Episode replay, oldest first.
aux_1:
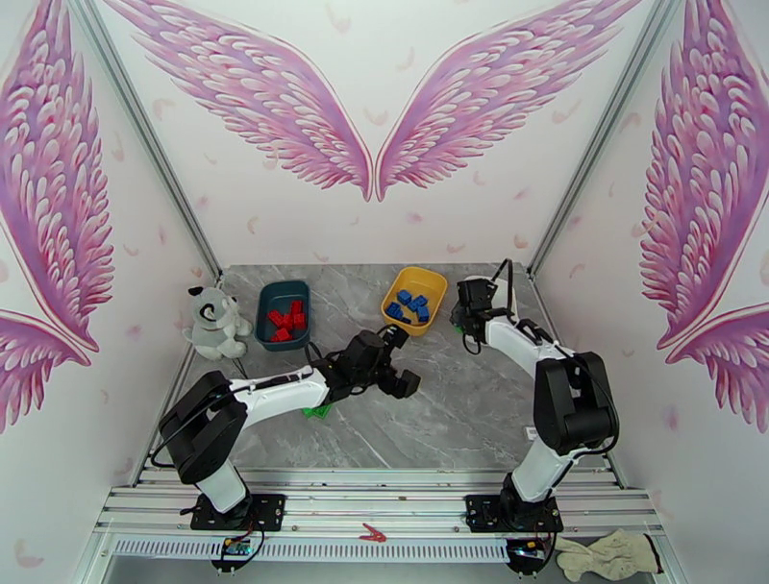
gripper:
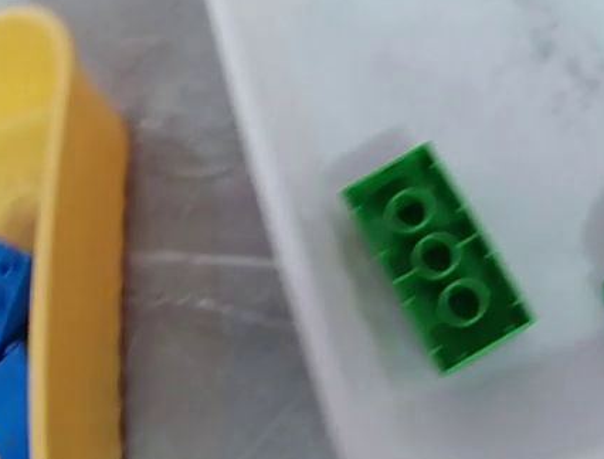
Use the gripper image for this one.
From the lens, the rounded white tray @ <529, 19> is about 0.209 meters away.
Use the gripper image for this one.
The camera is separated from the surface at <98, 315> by 0.188 meters.
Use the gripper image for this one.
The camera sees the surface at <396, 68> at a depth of 0.216 meters.
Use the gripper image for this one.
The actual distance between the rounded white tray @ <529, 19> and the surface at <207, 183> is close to 0.140 meters.
